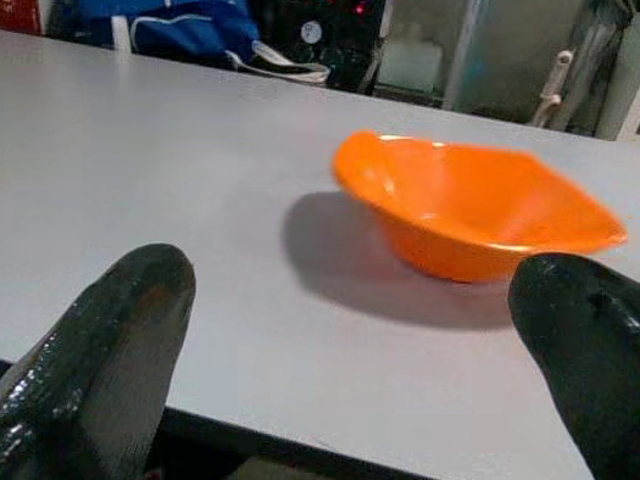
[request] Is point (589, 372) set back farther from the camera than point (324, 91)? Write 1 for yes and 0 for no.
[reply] 0
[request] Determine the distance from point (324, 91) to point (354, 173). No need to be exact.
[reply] Roughly 19 inches.
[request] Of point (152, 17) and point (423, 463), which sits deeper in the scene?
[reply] Point (152, 17).
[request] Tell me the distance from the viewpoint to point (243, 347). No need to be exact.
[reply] Roughly 9 inches.
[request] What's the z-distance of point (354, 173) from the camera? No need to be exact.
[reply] Roughly 13 inches.
